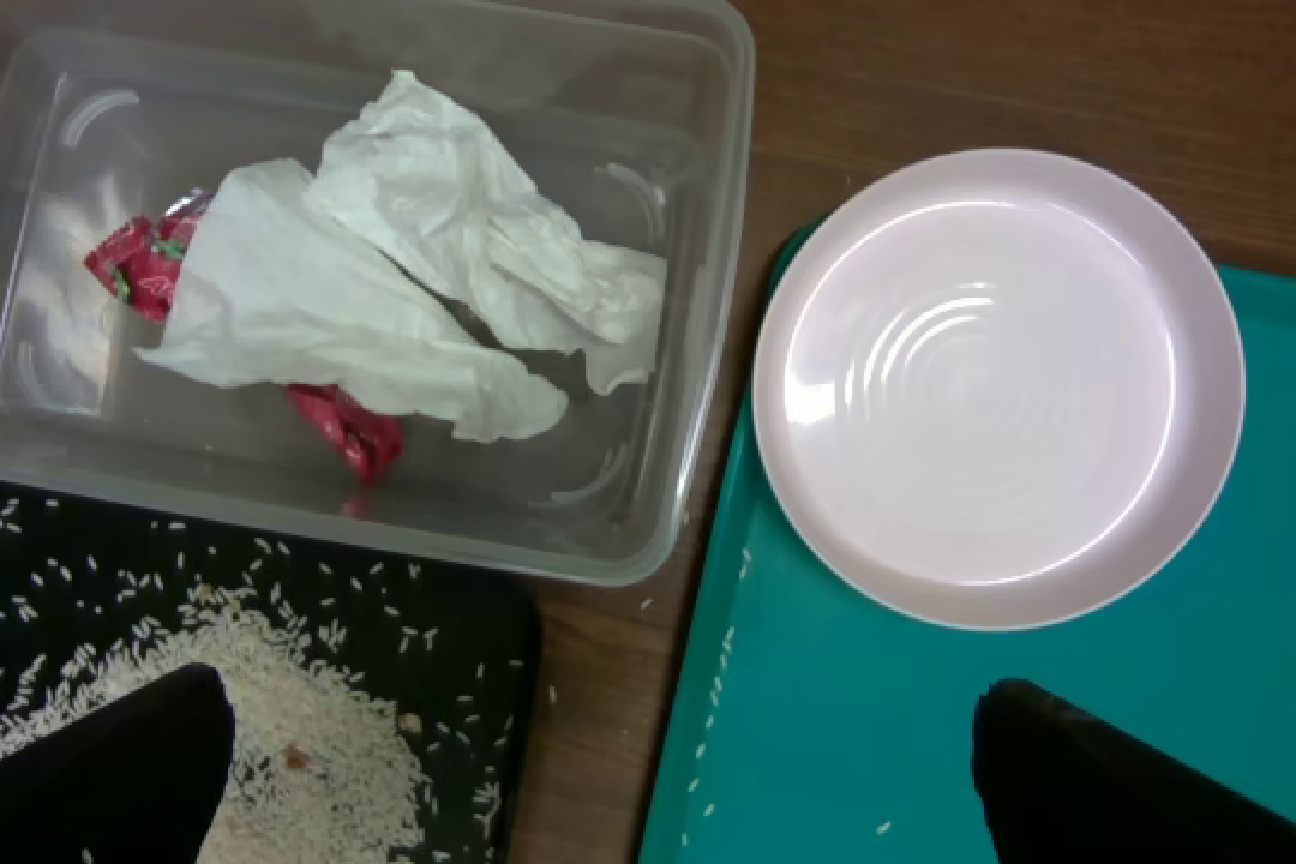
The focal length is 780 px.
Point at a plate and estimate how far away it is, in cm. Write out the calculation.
Pixel: (1002, 358)
Edge pixels: (754, 388), (1244, 388)
Size in the image = 1244 - 754 = 490 px
Actual size ≈ 18.7 cm
Distance from the camera = focal length · actual size / size in the image = 780 · 18.7 / 490 = 29.8 cm
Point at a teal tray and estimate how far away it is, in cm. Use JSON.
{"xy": [831, 776], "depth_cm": 32.1}
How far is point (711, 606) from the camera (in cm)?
32.4
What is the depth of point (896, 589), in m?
0.314
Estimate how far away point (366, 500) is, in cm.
32.3
